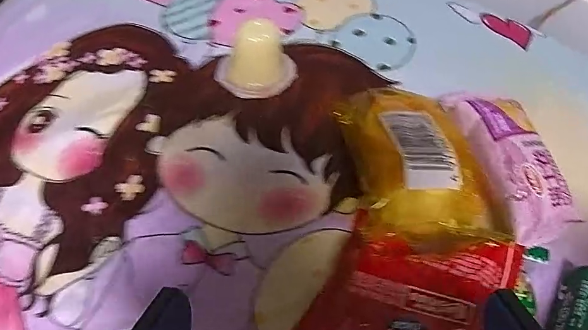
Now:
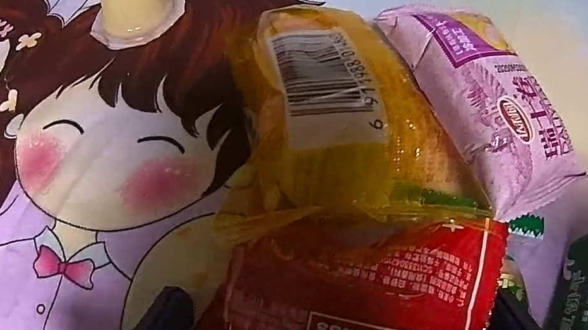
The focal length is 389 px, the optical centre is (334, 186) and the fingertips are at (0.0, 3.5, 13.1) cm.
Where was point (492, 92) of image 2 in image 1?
[518, 160]
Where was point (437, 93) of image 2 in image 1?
[480, 157]
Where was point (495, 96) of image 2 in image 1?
[520, 163]
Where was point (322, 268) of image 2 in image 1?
[414, 262]
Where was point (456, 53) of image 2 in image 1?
[496, 131]
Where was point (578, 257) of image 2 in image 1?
[570, 283]
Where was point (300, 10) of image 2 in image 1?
[396, 94]
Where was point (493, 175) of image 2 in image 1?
[516, 215]
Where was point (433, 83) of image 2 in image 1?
[478, 150]
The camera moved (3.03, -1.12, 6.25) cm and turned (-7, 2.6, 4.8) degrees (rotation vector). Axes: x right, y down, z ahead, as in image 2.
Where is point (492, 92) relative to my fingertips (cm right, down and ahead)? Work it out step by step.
In image 1: (518, 160)
Lens distortion: too large to triangulate
Estimated depth: about 13.1 cm
Right of the camera: about 5.8 cm
Down from the camera: about -3.5 cm
From the fingertips = (right, down, depth) - fingertips = (5.8, -3.5, 13.1) - (0.0, 3.5, 13.1) = (5.8, -7.0, 0.0) cm
Is that point where the fingertips would close? no
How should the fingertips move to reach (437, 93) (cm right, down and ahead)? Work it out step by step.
In image 1: (480, 157)
Lens distortion: too large to triangulate
Estimated depth: about 14.4 cm
Right of the camera: about 4.0 cm
Down from the camera: about -3.6 cm
From the fingertips = (right, down, depth) - fingertips = (4.0, -3.6, 14.4) - (0.0, 3.5, 13.1) = (4.0, -7.1, 1.3) cm
Is that point where the fingertips would close? no
